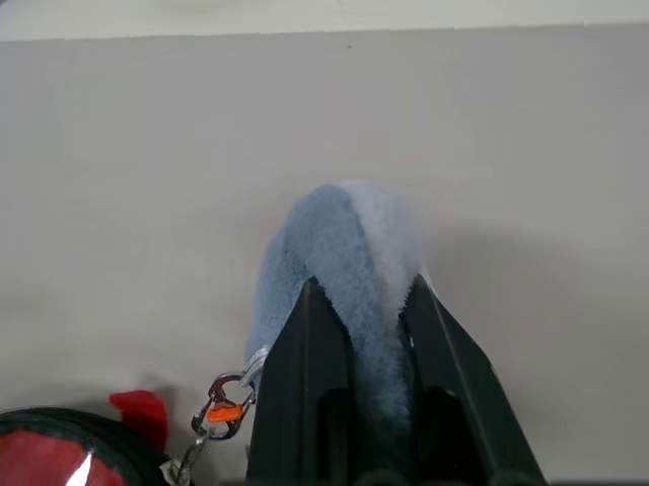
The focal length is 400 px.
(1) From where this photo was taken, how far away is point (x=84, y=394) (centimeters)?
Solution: 19.9 cm.
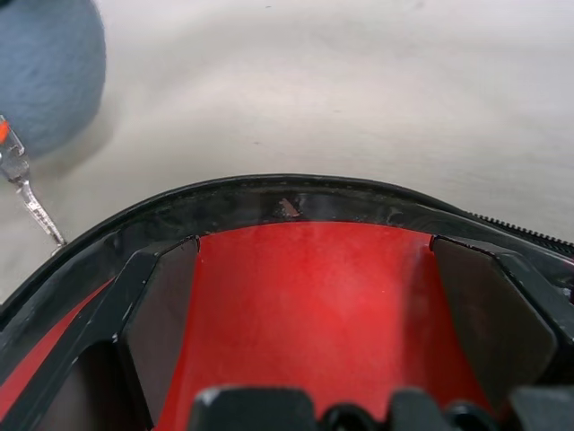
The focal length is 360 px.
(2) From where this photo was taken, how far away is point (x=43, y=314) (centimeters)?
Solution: 10.7 cm.
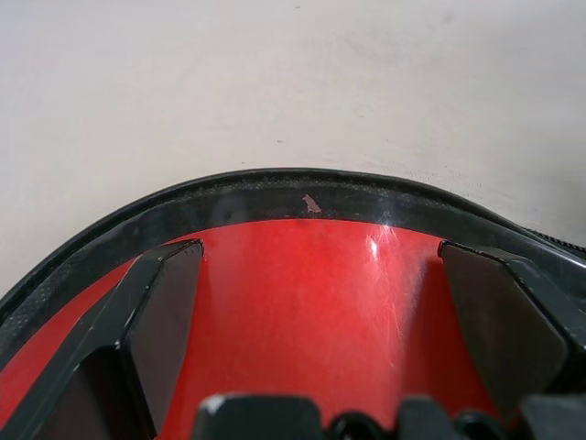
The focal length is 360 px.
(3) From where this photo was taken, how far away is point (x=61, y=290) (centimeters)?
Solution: 10.8 cm.
